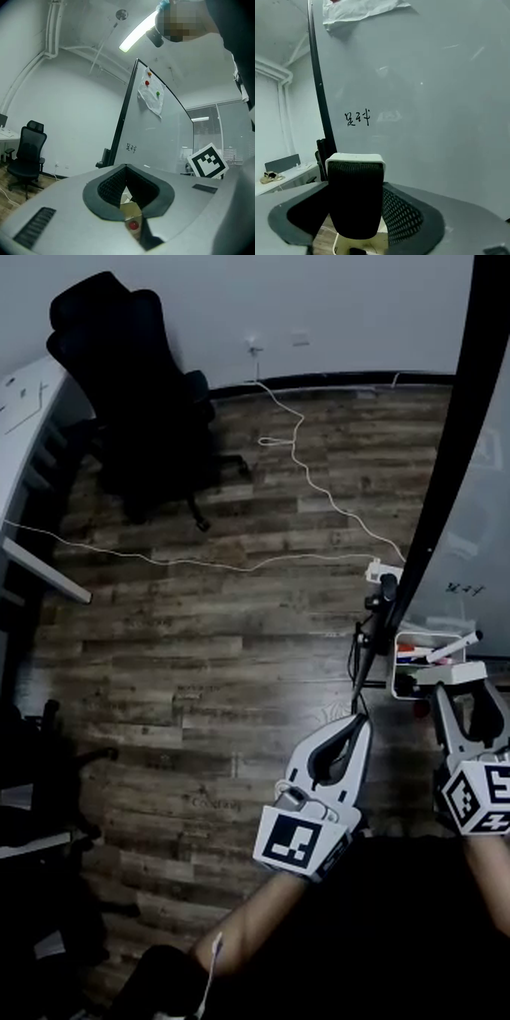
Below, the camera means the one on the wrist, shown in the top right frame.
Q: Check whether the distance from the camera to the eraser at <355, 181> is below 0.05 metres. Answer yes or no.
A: no
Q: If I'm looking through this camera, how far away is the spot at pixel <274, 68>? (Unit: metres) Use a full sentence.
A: The spot at pixel <274, 68> has a depth from the camera of 1.385 metres.
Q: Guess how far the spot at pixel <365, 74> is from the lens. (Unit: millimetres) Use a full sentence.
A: The range from the camera to the spot at pixel <365, 74> is 182 millimetres.
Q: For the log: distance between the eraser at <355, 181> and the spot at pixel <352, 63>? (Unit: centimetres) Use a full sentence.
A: The distance separating the eraser at <355, 181> and the spot at pixel <352, 63> is roughly 20.1 centimetres.
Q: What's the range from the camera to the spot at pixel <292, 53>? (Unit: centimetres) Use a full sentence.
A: The estimated depth of the spot at pixel <292, 53> from the camera is 172.9 centimetres.
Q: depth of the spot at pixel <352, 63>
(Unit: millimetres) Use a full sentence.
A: The depth of the spot at pixel <352, 63> is 184 millimetres.
